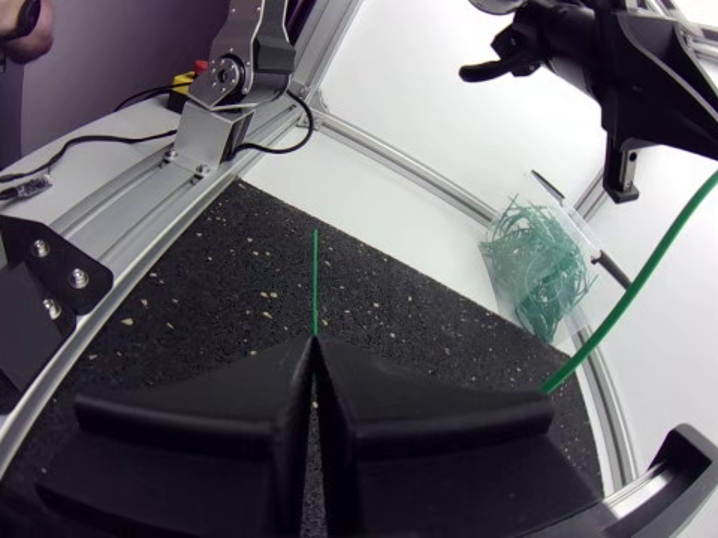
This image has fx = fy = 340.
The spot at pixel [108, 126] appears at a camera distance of 333 millimetres.
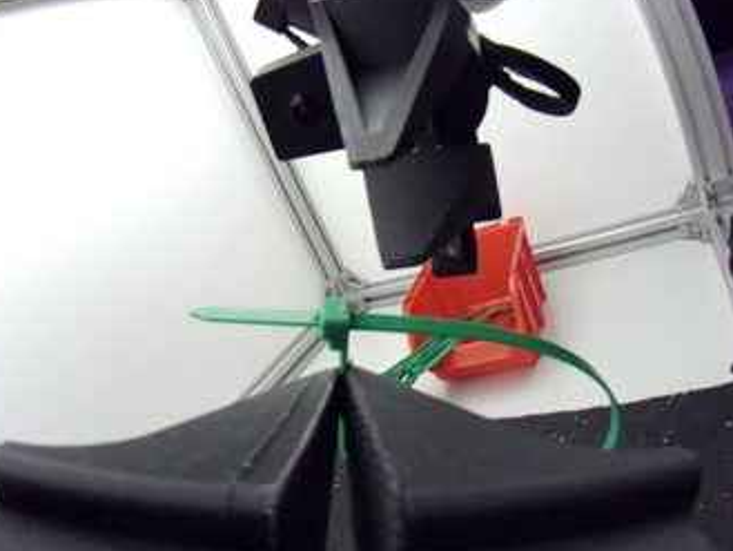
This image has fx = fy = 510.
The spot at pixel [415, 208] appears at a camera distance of 189 millimetres.
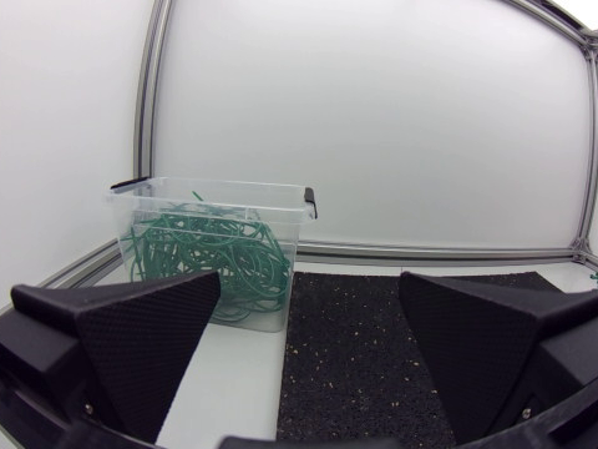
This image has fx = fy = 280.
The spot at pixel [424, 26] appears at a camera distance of 496 millimetres.
